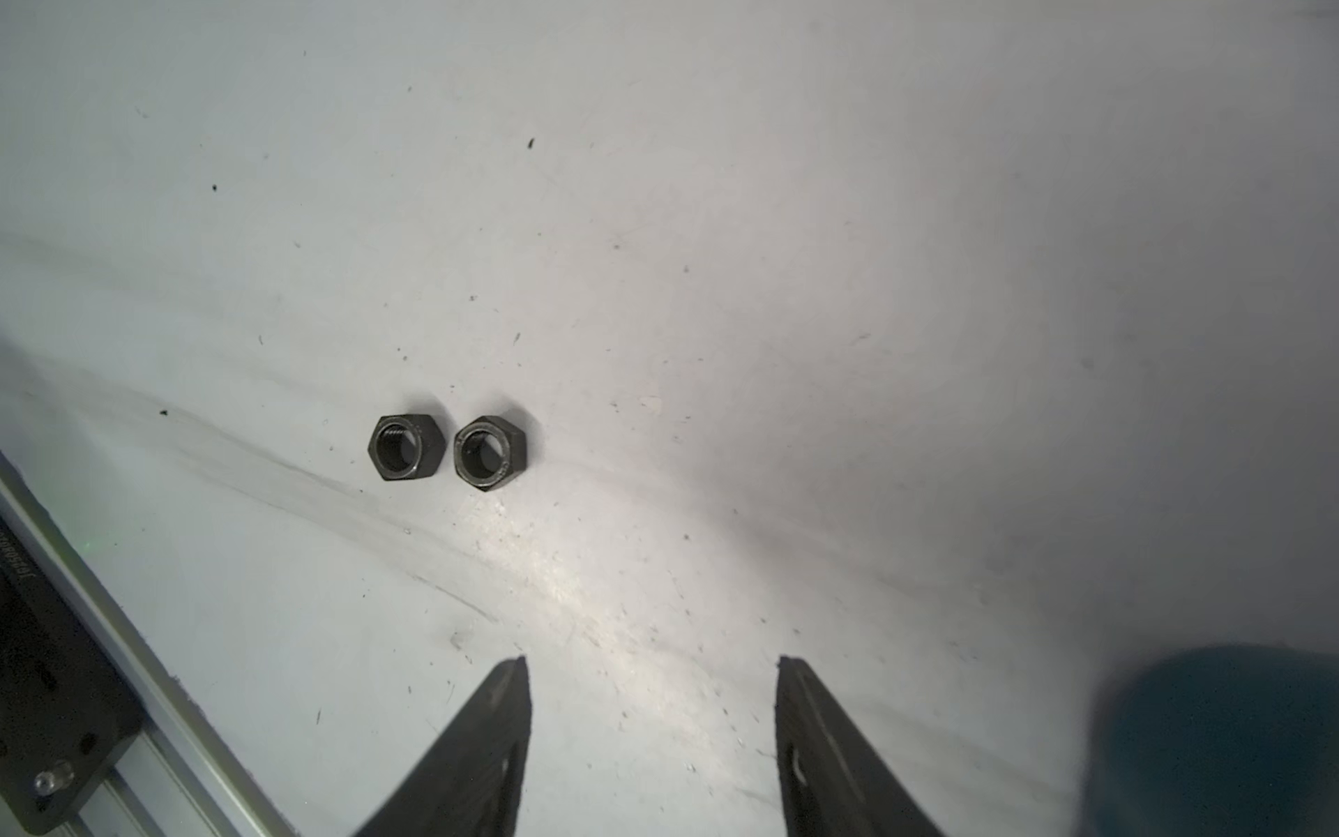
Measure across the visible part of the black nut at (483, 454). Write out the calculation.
Real span ≈ 2.7 cm
Opposite edges: (456, 471), (522, 431)
Span in pixels = √((522 - 456)² + (471 - 431)²) = 77 px
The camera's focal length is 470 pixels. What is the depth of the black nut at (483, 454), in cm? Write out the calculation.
Distance = focal length × real span / span in pixels = 470 × 2.7 / 77 = 16.5 cm
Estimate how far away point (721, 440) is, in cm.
16.7
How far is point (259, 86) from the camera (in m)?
0.197
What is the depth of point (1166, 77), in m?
0.149
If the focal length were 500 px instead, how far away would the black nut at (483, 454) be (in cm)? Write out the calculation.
Distance = focal length × real span / span in pixels = 500 × 2.7 / 77 = 17.5 cm
